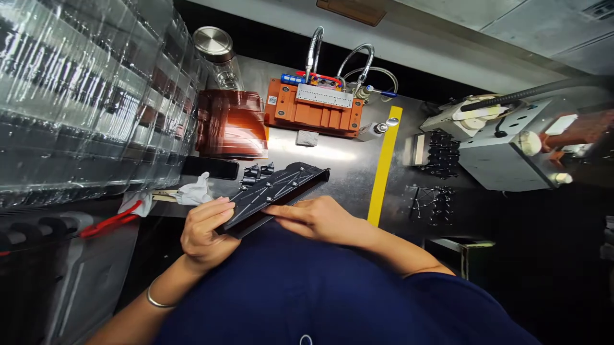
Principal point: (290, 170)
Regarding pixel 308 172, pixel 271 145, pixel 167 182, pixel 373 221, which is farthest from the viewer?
pixel 373 221

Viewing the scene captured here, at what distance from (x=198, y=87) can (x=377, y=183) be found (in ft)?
2.332

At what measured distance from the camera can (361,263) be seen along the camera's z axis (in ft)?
0.724

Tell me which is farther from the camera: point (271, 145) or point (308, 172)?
point (271, 145)

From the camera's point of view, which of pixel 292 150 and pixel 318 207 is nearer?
pixel 318 207

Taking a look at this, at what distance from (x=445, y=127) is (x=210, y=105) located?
0.806 meters

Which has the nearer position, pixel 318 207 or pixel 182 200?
pixel 318 207

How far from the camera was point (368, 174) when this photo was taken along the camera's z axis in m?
0.566

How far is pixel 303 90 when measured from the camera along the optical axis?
413mm

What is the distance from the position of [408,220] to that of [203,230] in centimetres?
73.5

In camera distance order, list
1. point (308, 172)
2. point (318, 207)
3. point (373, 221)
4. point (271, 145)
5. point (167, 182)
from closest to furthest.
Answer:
point (318, 207) → point (308, 172) → point (167, 182) → point (271, 145) → point (373, 221)

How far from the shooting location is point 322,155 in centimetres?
54.7

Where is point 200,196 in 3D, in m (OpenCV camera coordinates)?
(-0.268, 0.104, 0.447)

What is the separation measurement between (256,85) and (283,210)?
542 mm

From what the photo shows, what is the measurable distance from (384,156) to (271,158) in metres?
0.432

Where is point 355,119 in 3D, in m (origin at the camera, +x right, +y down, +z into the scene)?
(0.198, -0.208, 0.466)

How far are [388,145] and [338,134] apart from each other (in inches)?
8.64

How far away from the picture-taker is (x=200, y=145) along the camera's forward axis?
454 mm

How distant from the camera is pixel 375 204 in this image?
0.570m

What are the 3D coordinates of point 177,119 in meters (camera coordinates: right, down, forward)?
(-0.260, -0.152, 0.345)

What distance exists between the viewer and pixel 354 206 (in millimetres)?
552

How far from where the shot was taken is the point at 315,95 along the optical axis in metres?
0.418

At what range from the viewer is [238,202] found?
0.697 feet
